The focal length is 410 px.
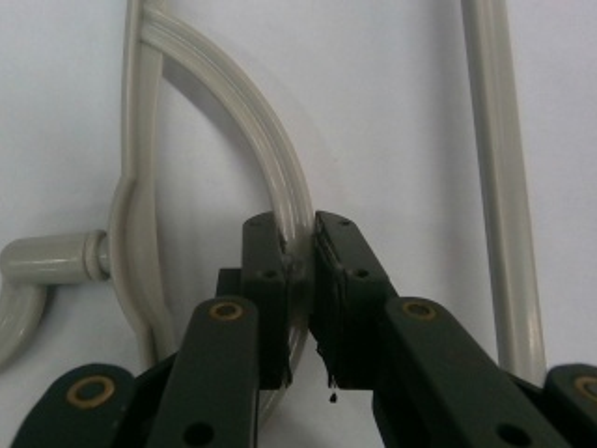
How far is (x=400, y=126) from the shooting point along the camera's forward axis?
4.89 inches

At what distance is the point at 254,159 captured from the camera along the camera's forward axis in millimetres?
102

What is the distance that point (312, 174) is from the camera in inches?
4.62

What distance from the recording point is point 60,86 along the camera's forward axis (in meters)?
0.111

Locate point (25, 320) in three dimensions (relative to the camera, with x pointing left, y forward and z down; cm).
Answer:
(6.2, 8.7, 2.2)

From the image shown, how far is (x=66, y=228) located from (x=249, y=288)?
71 millimetres

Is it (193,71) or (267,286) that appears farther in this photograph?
(193,71)

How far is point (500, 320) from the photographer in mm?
103

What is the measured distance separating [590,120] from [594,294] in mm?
53

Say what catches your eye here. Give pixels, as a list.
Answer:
- hanger [277,176]

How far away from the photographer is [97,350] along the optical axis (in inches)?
3.69

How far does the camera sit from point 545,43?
130 millimetres

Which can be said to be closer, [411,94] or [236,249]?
[236,249]

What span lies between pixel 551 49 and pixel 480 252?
0.215 feet

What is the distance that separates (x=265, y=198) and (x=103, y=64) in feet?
0.208

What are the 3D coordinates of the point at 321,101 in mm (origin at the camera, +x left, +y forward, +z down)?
(-7, 121, -36)

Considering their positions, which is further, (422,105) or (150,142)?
(422,105)

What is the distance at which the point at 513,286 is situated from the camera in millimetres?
103
